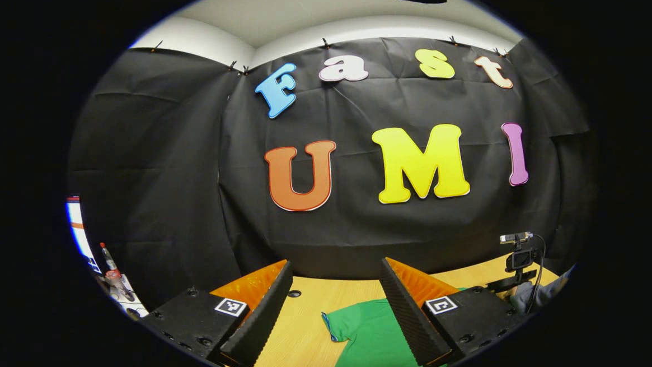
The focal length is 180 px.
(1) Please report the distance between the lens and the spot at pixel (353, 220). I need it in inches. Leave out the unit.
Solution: 23.3
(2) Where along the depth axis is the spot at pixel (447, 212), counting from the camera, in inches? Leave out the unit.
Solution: 19.3
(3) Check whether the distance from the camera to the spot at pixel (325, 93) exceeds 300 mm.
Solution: yes
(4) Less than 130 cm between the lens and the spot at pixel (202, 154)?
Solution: yes
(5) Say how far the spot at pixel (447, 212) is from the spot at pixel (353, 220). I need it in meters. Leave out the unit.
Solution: 0.329
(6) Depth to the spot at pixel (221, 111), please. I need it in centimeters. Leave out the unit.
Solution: 78.7
